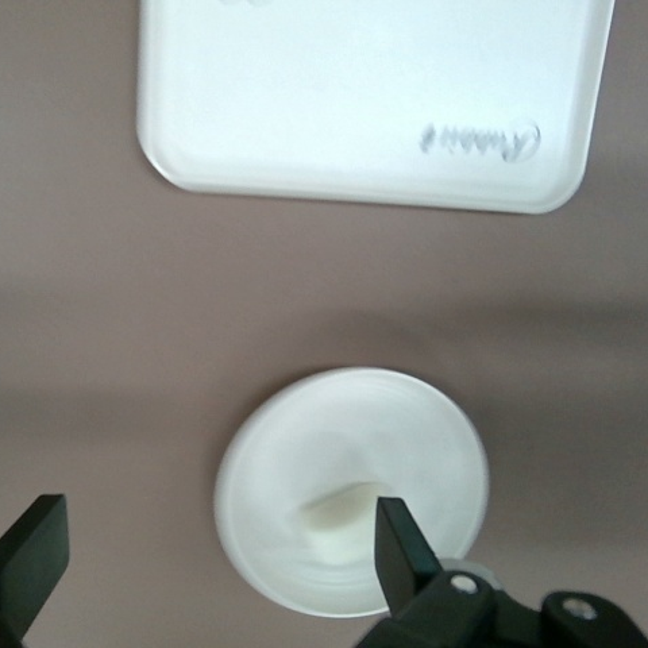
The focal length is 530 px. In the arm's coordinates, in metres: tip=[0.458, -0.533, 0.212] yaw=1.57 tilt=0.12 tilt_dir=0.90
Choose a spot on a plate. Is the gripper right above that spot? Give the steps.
Plate: pixel (427, 436)
Spot straight below the gripper: (211, 368)
Gap right in the picture ≈ 0.162 m
Gap up in the picture ≈ -0.059 m
Picture right, in the arm's axes = (cos(yaw), sin(yaw)) = (cos(1.57), sin(1.57)) = (0.001, 1.000)
Picture up, in the arm's axes = (-sin(yaw), cos(yaw)) = (-1.000, 0.001)
Move = gap right · picture right + gap up · picture up = 0.162 · (0.001, 1.000) + (-0.059) · (-1.000, 0.001) = (0.059, 0.162) m
Target = tip + move = (0.458, -0.533) + (0.059, 0.162) = (0.517, -0.371) m
Distance to move = √(0.059² + 0.162²) = 0.172 m
Lined up (within 0.02 m)? 0.172 ≥ 0.02, so no
